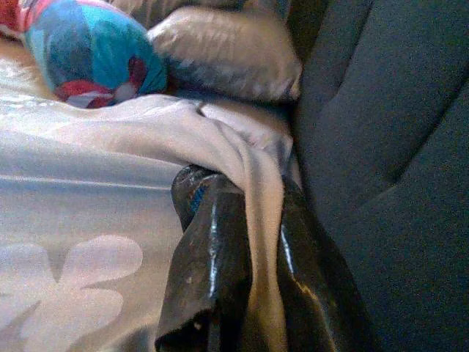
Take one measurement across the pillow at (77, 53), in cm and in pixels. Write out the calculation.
True size: about 21.7 cm
Opposite edges: (32, 53), (154, 53)
Apparent size = 154 - 32 = 122 px
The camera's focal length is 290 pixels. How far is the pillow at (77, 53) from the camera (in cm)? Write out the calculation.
Distance = focal length * true size / apparent size = 290 * 21.7 / 122 = 51.6 cm
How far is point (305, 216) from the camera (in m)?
0.064
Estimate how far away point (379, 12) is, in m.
0.337
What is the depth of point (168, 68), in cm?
66.5
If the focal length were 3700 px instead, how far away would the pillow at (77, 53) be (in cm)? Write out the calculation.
Distance = focal length * true size / apparent size = 3700 * 21.7 / 122 = 658.1 cm
